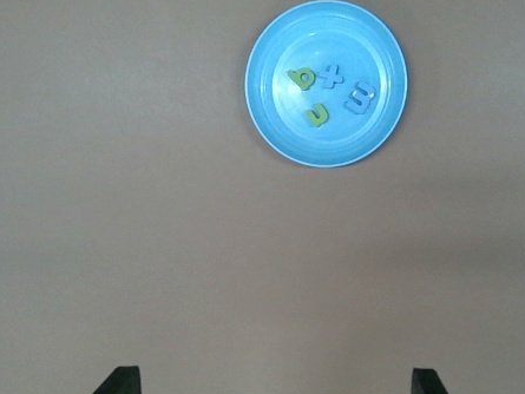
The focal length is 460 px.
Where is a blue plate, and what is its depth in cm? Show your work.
Position in the image: (326, 72)
Edges: (326, 0), (326, 166)
Span in the image = 166 - 0 = 166 px
Physical span ≈ 19.9 cm
Distance = focal length × physical span / span in the image = 460 × 19.9 / 166 = 55.1 cm
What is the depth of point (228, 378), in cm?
67.2
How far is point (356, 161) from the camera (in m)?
0.60
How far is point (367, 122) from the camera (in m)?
0.58
